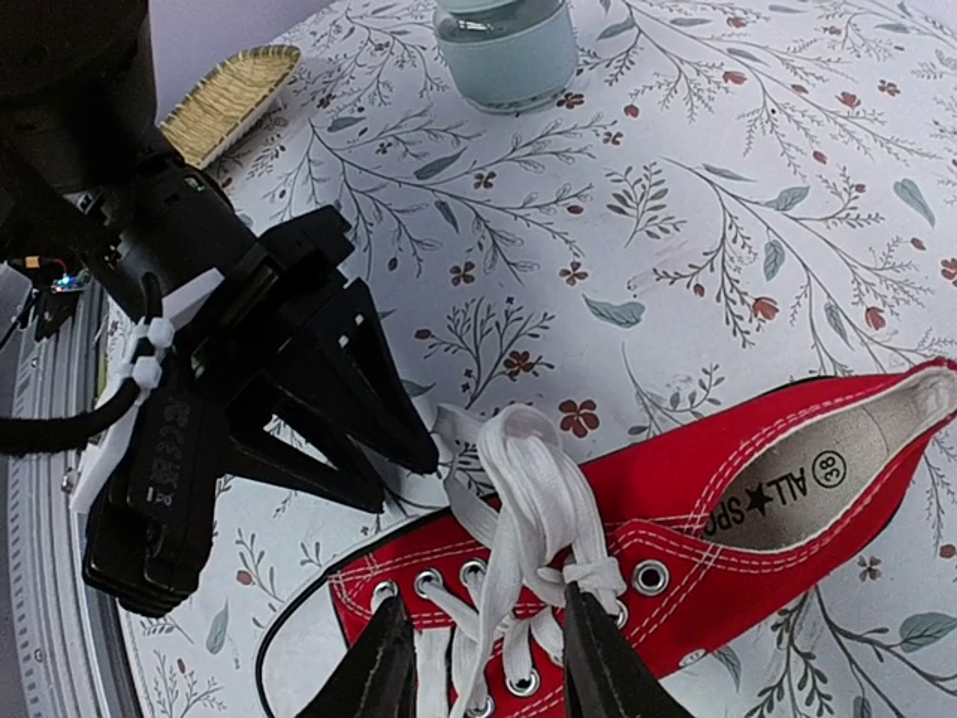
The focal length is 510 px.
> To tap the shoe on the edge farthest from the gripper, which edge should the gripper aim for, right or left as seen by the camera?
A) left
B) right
B
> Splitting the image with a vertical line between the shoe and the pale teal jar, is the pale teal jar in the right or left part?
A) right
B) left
B
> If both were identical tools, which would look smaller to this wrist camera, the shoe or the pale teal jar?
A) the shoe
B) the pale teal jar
B
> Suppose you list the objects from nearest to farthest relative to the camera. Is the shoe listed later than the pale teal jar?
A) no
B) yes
A
